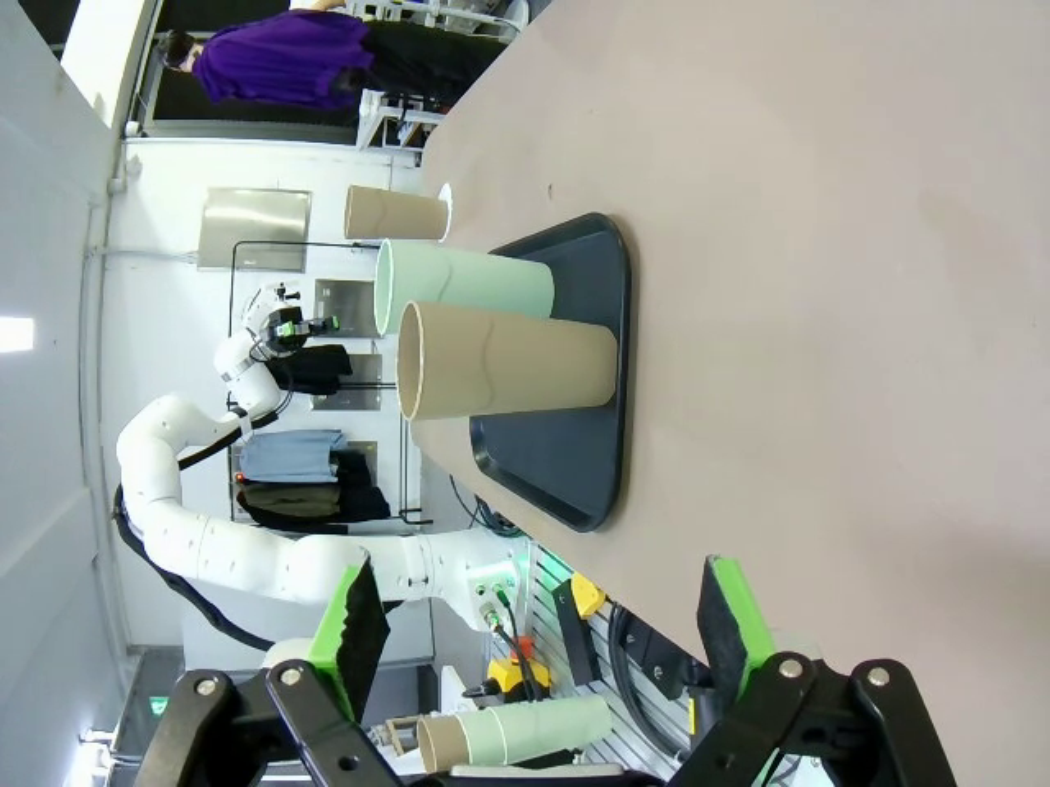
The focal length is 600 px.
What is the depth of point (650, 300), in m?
0.419
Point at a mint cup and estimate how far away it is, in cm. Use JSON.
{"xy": [468, 282], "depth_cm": 51.0}
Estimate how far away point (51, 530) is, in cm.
264.4
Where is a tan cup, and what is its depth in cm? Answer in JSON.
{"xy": [507, 369], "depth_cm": 40.8}
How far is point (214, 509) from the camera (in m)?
3.850
